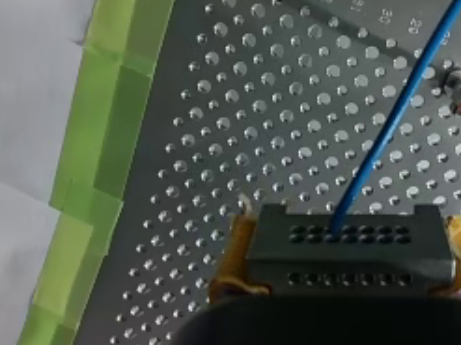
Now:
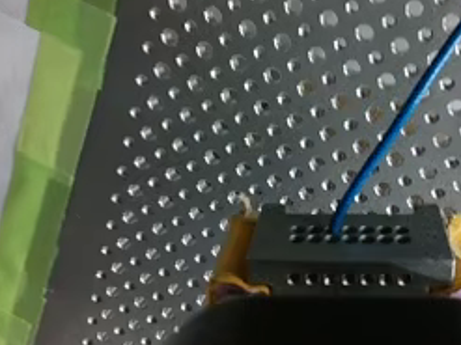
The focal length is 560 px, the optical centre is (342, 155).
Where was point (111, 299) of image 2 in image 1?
out of view
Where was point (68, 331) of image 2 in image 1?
out of view
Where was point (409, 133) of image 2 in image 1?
hidden
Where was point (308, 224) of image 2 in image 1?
on the gripper
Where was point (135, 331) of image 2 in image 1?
out of view
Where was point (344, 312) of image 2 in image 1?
on the gripper
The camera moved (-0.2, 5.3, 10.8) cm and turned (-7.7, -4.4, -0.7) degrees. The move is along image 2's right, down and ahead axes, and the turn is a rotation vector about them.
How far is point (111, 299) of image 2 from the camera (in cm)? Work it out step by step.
Same point in image 1: out of view, so can't triangulate
Depth by eye ~ 37.8 cm
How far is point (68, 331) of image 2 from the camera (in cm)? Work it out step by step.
Same point in image 1: out of view, so can't triangulate
Depth by eye ~ 39.4 cm
